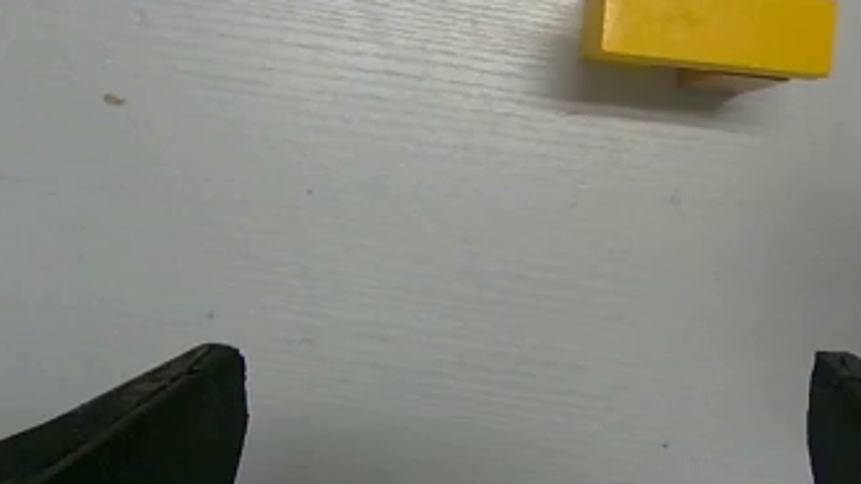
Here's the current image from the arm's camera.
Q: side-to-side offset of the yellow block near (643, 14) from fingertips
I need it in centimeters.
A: right: 3.0 centimeters
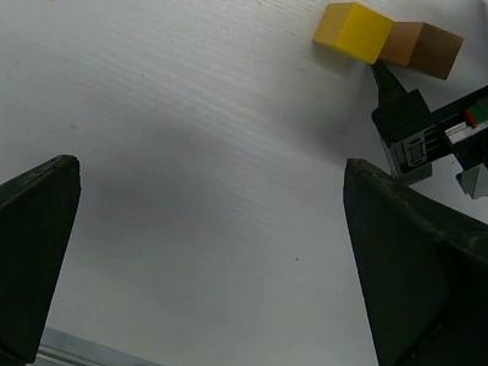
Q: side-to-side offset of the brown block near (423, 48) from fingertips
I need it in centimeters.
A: right: 10.0 centimeters
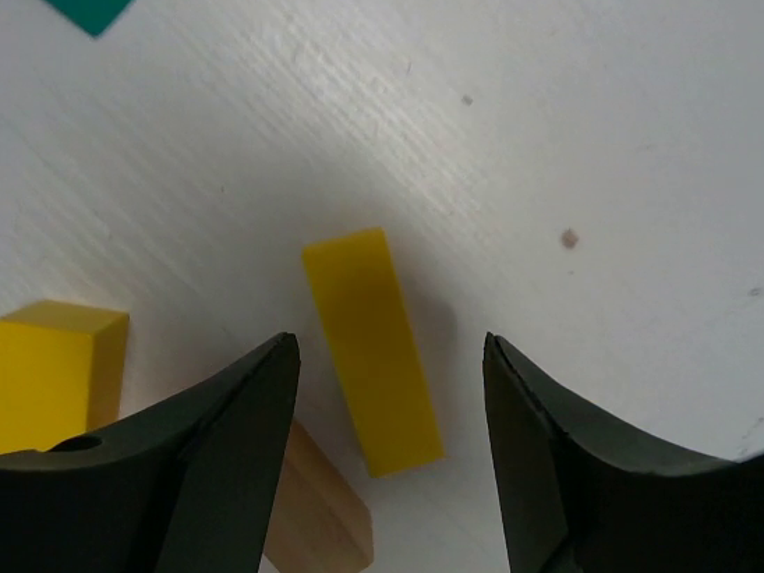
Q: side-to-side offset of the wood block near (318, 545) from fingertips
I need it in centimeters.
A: left: 2.2 centimeters
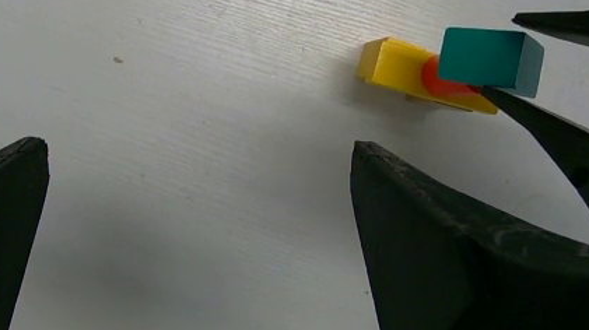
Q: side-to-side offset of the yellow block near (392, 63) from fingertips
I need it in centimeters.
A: right: 10.4 centimeters
